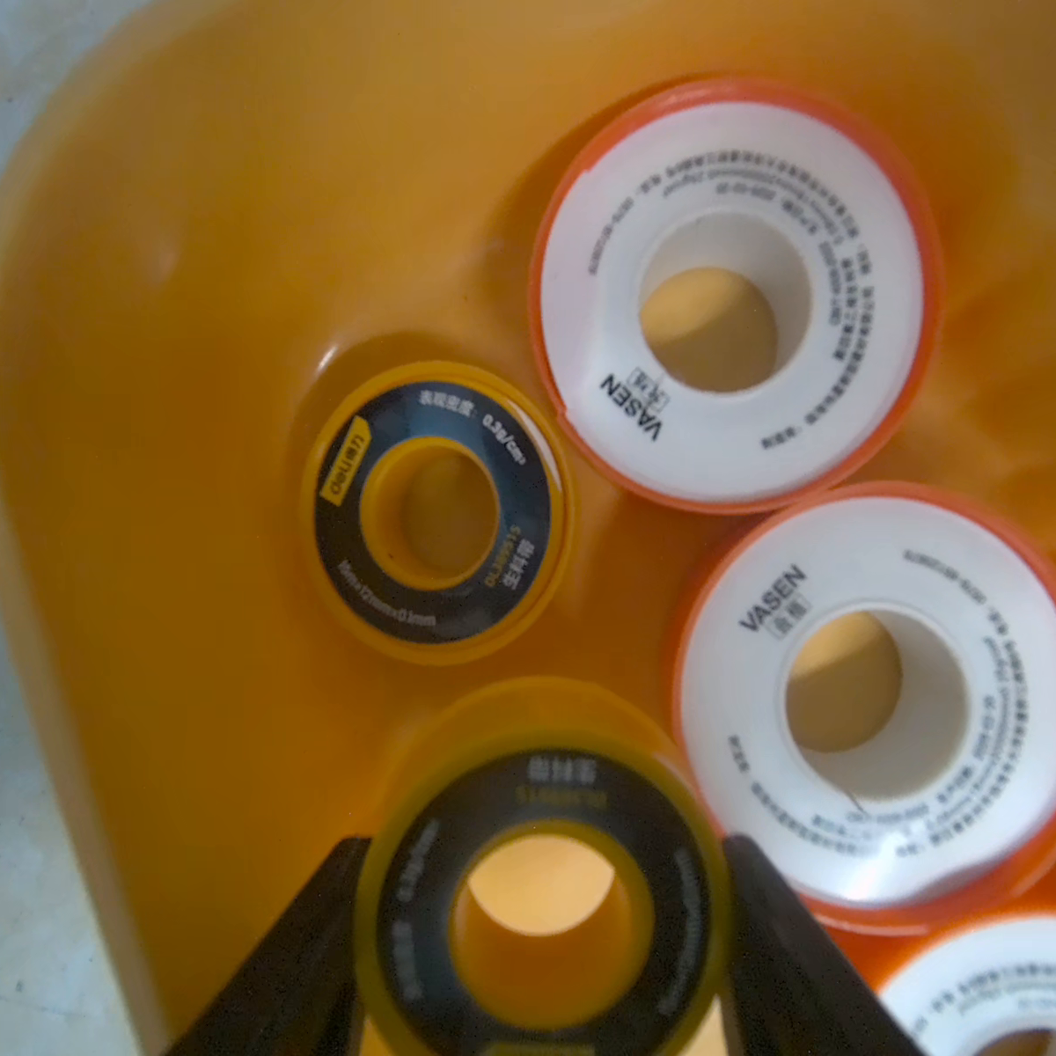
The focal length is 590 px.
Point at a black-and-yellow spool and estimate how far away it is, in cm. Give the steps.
Location: (543, 757)
Endpoints: (365, 866), (724, 866)
Size in the image = 724 - 365 = 359 px
Real size ≈ 4.4 cm
Depth = focal length * real size / size in the image = 590 * 4.4 / 359 = 7.2 cm
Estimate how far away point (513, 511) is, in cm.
12.0
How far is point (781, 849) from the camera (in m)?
0.104
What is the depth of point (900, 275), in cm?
10.2
